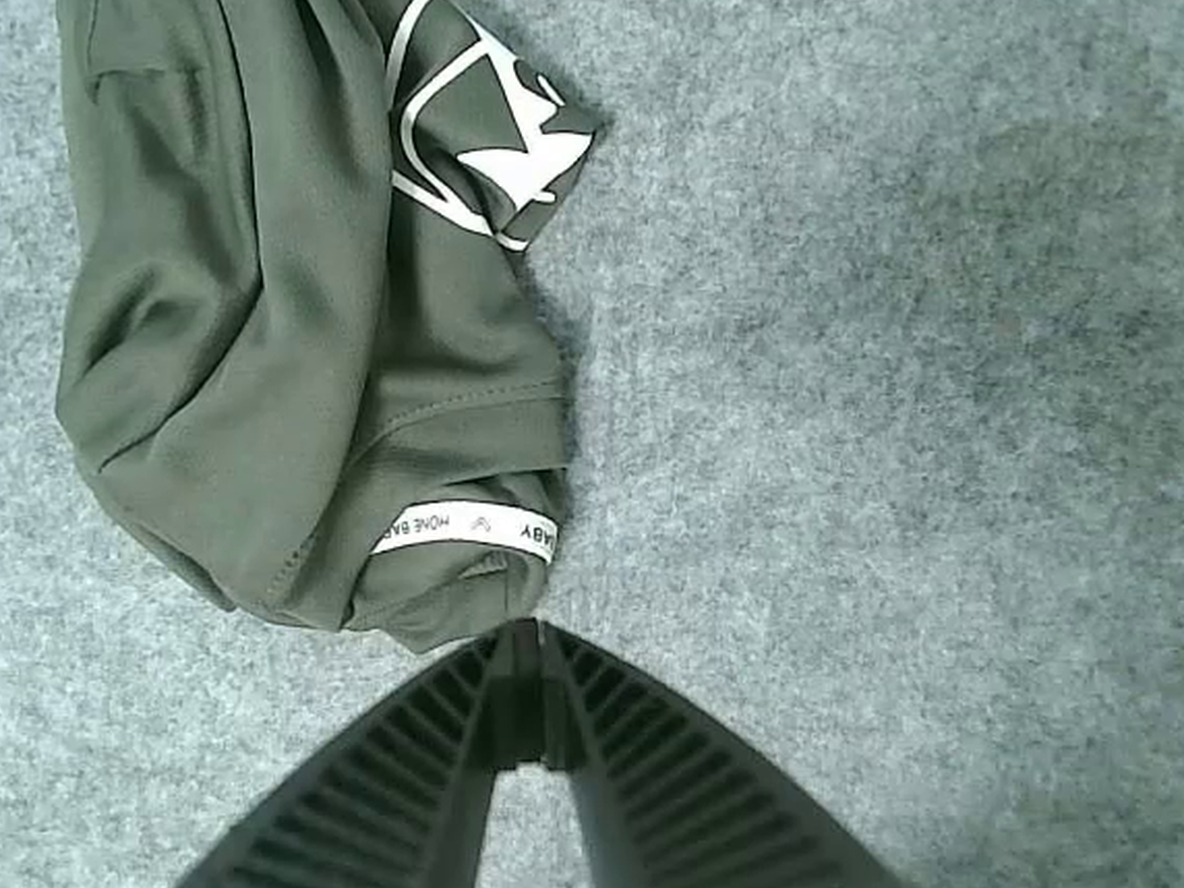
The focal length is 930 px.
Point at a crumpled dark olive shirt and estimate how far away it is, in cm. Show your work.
Pixel: (290, 299)
Endpoints: (67, 319), (541, 319)
Span in the image = 541 - 67 = 474 px
Physical span ≈ 11.3 cm
Depth = focal length · physical span / span in the image = 930 · 11.3 / 474 = 22.2 cm
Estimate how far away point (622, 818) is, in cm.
9.3
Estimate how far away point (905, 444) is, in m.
0.238
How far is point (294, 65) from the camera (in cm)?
20.6
